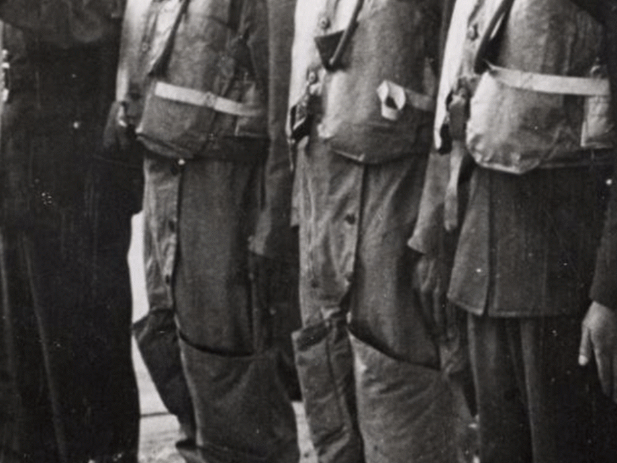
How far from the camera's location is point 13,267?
5.67 metres

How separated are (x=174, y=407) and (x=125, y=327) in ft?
1.22

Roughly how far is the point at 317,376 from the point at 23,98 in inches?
59.3

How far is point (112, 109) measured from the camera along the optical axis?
5.26m

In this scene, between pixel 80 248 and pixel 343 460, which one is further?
pixel 80 248

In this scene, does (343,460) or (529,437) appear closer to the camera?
(529,437)

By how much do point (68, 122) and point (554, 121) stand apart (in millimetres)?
2203

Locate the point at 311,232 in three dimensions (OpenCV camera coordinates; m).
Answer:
(0.01, 0.00, 4.52)

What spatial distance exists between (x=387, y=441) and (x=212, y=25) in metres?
1.35

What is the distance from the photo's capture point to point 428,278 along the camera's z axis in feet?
13.8

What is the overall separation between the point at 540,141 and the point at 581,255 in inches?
10.2

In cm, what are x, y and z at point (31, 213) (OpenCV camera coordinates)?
(-85, -6, 549)

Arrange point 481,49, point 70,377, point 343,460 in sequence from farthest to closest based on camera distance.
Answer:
point 70,377 > point 343,460 > point 481,49

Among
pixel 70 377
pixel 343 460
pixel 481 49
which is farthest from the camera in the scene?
pixel 70 377

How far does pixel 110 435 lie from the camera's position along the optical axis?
18.2ft

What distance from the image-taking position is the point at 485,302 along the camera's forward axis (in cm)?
378

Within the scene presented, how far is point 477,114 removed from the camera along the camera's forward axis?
3785mm

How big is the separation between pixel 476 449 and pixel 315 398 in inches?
17.8

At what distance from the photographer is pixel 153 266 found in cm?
516

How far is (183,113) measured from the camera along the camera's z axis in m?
4.94

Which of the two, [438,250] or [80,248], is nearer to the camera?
[438,250]

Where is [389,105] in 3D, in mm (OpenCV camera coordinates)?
(192, -301, 4263)

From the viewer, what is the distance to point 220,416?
16.4 ft
